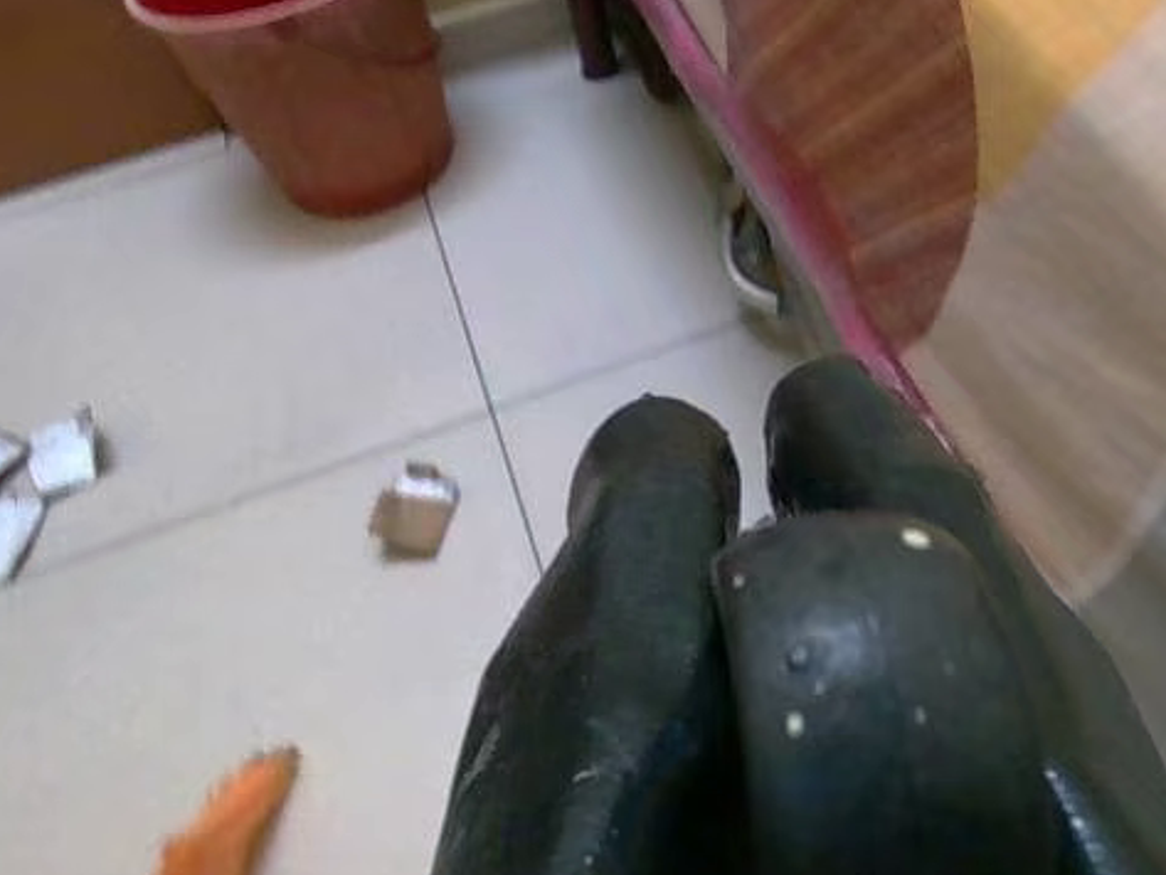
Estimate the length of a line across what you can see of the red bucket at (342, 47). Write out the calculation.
Physical size ≈ 24.3 cm
Opposite edges: (194, 76), (431, 31)
Apparent size = √((431 − 194)² + (76 − 31)²) = 241 px
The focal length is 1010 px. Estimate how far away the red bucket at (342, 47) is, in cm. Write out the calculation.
Distance from the camera = focal length × physical size / apparent size = 1010 × 24.3 / 241 = 101.8 cm
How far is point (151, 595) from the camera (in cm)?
91.2
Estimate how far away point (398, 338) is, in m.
1.06
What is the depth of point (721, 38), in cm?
69.9
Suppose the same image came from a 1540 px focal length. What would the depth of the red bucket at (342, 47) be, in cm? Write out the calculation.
Distance from the camera = focal length × physical size / apparent size = 1540 × 24.3 / 241 = 155.3 cm
